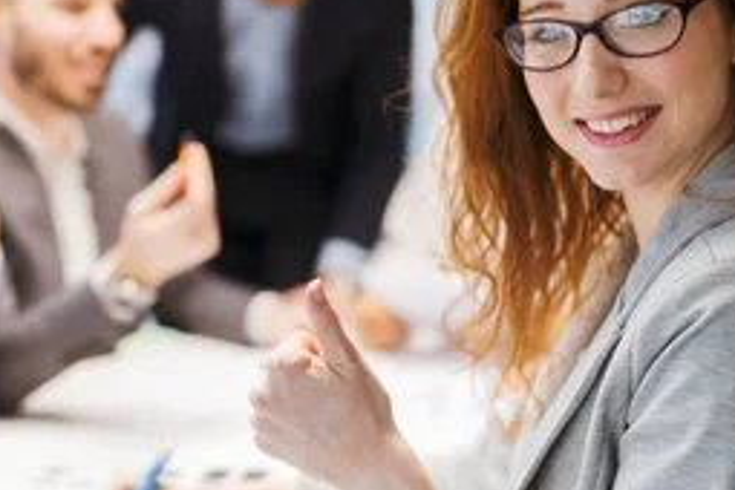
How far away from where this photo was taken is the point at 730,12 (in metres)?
1.37

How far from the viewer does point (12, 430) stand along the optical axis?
227cm

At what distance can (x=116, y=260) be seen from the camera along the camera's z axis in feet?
7.81

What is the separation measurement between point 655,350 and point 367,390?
0.78 ft

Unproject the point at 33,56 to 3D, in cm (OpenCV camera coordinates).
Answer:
(-52, -29, 247)

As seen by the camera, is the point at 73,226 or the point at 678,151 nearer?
the point at 678,151

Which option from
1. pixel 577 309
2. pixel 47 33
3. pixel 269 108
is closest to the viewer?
pixel 577 309

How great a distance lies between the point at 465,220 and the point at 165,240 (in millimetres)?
847

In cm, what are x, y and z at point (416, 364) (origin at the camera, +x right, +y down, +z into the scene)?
(8, 20, 268)

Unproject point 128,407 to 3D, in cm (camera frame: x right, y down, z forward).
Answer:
(-36, 25, 241)

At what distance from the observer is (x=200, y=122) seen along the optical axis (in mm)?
2897

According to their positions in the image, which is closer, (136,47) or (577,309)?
(577,309)

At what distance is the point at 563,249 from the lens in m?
1.62

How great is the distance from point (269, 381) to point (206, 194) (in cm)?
112

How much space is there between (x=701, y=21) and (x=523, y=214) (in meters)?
0.32

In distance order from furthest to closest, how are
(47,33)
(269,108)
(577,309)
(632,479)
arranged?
1. (269,108)
2. (47,33)
3. (577,309)
4. (632,479)

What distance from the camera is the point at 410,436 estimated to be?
2208 millimetres

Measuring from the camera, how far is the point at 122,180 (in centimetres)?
264

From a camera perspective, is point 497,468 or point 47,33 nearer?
point 497,468

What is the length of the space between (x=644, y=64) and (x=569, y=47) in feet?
0.22

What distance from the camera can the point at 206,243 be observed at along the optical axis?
2478 millimetres

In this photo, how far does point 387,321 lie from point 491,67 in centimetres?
133

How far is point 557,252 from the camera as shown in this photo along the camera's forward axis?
162 centimetres
